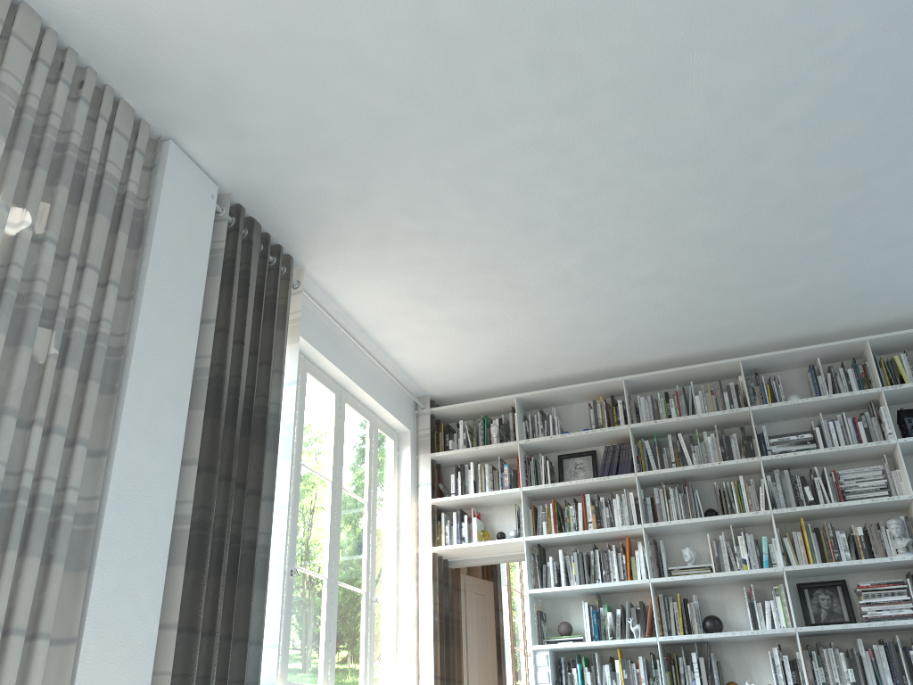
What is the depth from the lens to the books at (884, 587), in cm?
497.7
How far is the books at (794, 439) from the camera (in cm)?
553.6
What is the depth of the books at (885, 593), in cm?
496.8
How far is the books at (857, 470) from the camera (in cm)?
530.6
